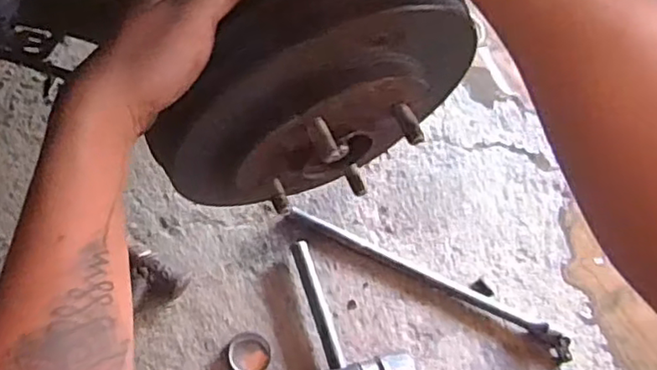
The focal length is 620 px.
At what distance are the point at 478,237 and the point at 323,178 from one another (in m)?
0.436

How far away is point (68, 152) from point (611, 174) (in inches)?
10.19

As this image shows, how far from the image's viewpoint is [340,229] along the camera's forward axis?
0.818 meters

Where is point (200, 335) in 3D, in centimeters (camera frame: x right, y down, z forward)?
(-15.4, 18.0, 71.8)

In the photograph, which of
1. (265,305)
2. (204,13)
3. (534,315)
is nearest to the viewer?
(204,13)

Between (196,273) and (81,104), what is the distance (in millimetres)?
467

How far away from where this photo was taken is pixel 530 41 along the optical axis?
0.292m

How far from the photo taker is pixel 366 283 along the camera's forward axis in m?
0.794

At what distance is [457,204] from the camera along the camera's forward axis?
2.862ft

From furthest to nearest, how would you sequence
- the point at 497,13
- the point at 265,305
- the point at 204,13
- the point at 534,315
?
the point at 534,315
the point at 265,305
the point at 204,13
the point at 497,13

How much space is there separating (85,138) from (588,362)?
0.713 meters

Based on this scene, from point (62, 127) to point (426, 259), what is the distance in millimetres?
598

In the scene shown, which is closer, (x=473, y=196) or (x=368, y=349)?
(x=368, y=349)

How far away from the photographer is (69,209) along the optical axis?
0.289 m

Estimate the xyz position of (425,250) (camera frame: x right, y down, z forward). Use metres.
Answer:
(0.116, 0.085, 0.832)

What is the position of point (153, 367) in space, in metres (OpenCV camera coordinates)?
(-0.204, 0.213, 0.688)

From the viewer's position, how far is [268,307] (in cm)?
74.8

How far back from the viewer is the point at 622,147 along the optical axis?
12.29 inches

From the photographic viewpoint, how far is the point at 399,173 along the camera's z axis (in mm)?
871

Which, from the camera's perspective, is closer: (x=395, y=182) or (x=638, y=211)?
(x=638, y=211)

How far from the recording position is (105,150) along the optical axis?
0.306m

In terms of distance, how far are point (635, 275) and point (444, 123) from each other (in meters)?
0.602

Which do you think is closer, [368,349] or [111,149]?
[111,149]
